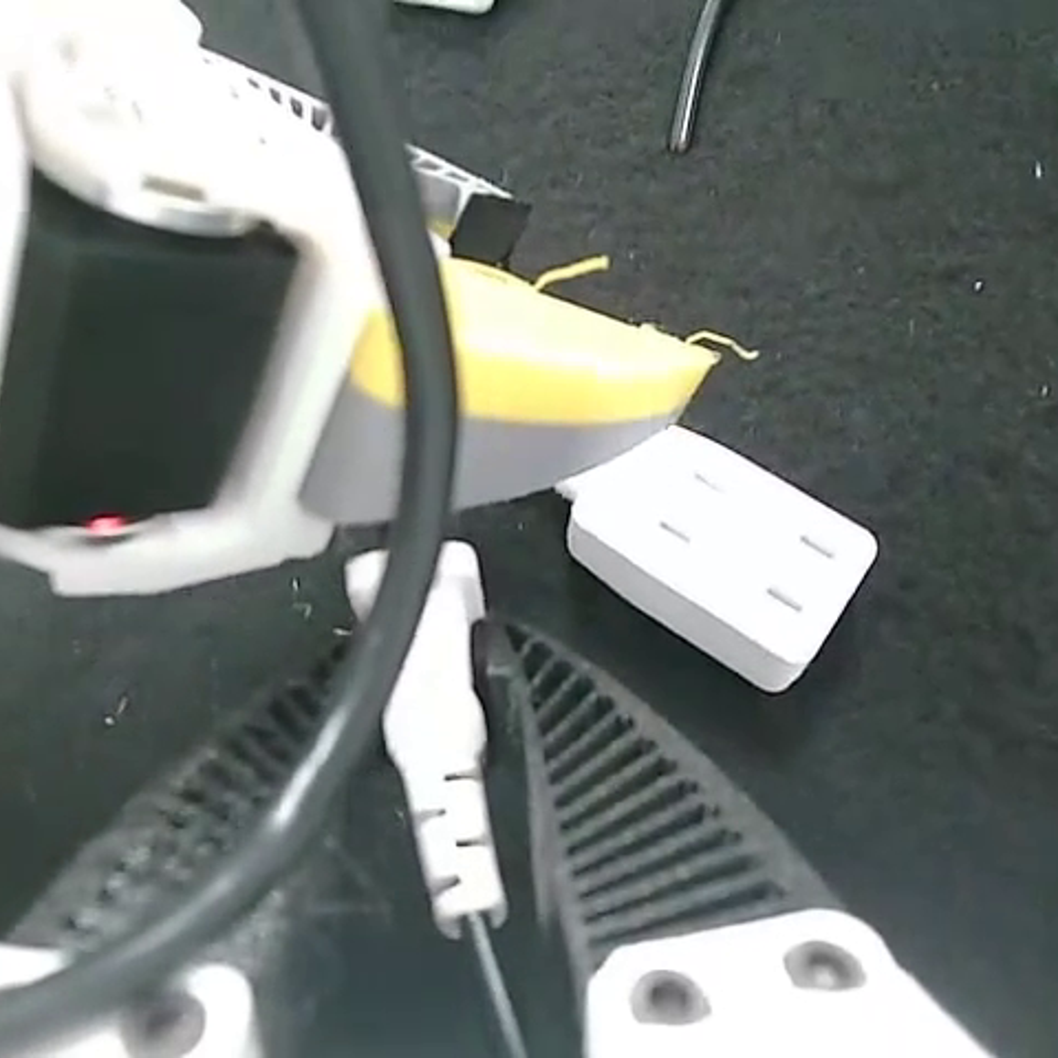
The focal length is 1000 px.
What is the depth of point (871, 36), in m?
0.258
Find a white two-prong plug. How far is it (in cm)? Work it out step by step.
Pixel: (441, 761)
Endpoints: (387, 744), (486, 737)
Size in pixels = sqrt((486 - 387)^2 + (744 - 737)^2) = 99 px
Actual size ≈ 1.1 cm
Distance = focal length * actual size / size in pixels = 1000 * 1.1 / 99 = 11.1 cm
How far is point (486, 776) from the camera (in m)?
0.118
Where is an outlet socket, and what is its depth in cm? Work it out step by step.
Pixel: (724, 554)
Endpoints: (655, 619), (754, 463)
Size in pixels = sqrt((754 - 655)^2 + (619 - 463)^2) = 185 px
Actual size ≈ 3.3 cm
Distance = focal length * actual size / size in pixels = 1000 * 3.3 / 185 = 17.8 cm
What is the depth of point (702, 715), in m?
0.177
